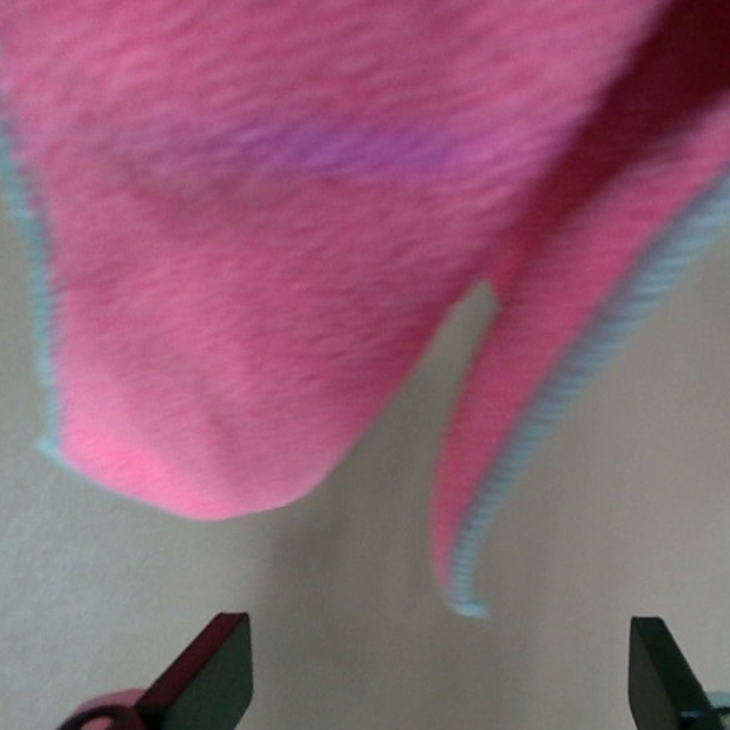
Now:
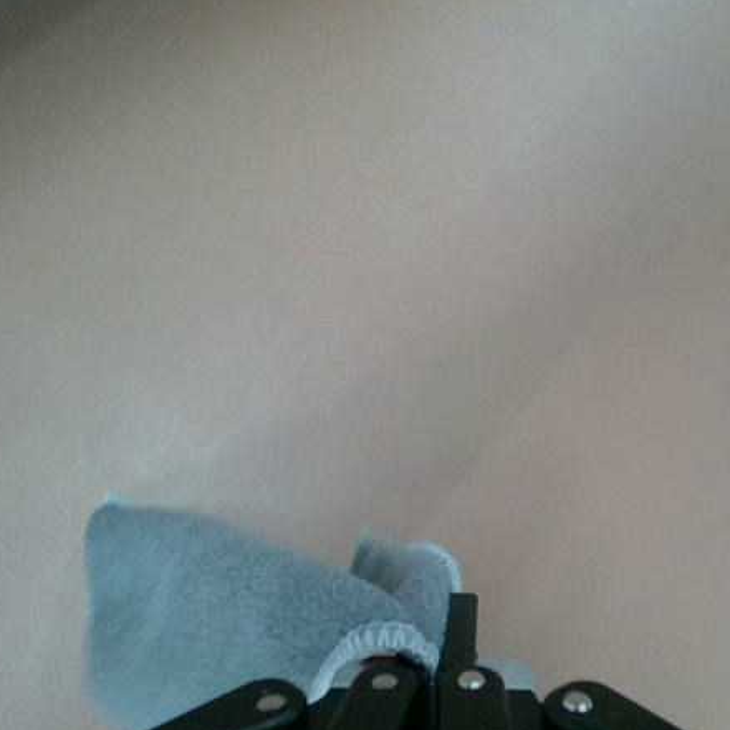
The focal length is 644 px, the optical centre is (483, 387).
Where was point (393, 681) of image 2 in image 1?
on the gripper
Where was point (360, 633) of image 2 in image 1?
moved
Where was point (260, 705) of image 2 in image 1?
on the gripper
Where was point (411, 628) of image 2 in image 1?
on the gripper
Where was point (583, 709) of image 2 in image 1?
on the gripper
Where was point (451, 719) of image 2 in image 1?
on the gripper
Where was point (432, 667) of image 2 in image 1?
on the gripper
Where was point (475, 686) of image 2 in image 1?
on the gripper
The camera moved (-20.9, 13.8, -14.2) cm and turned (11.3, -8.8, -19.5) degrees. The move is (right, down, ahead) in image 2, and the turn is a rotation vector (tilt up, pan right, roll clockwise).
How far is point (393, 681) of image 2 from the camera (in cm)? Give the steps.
Match in image 1: it moves with the camera, so can't triangulate
Estimated depth ≈ 11.7 cm
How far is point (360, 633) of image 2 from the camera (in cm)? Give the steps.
Match in image 1: it moved, so can't triangulate
Estimated depth ≈ 14.5 cm
